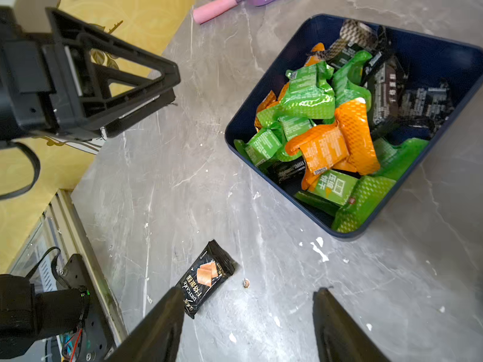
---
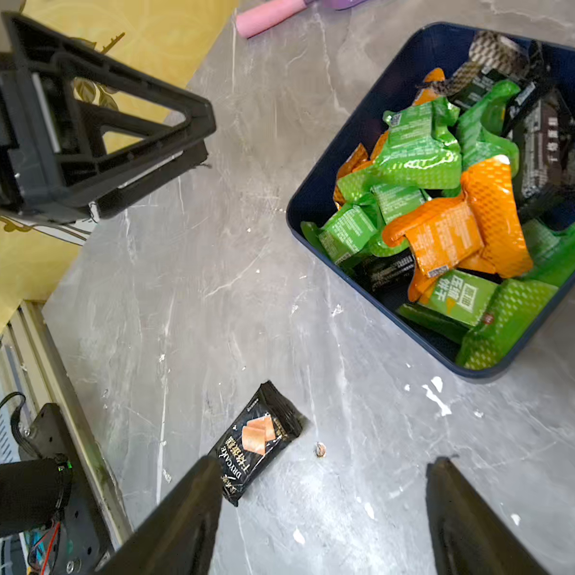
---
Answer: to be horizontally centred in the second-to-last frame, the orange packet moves left.
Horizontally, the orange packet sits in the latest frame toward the right.
